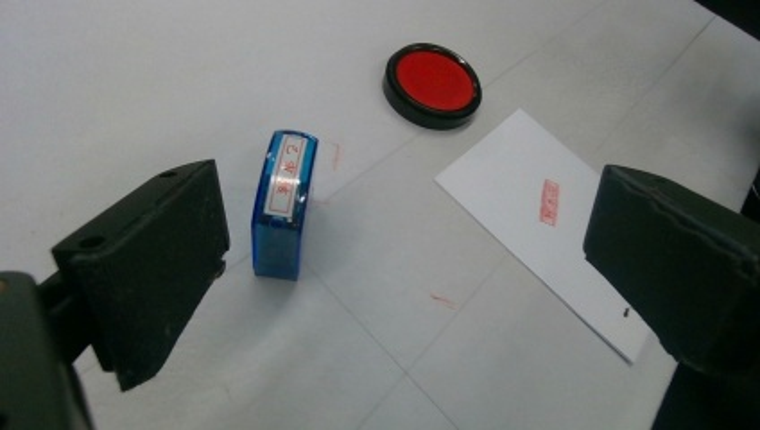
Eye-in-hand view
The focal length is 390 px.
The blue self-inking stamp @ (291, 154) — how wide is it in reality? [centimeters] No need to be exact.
Approx. 2 cm
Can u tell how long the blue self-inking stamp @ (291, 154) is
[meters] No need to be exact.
Approx. 0.07 m
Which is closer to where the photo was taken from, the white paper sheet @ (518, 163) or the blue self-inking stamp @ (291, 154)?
The blue self-inking stamp
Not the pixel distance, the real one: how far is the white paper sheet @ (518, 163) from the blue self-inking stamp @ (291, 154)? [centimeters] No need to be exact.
Approx. 17 cm
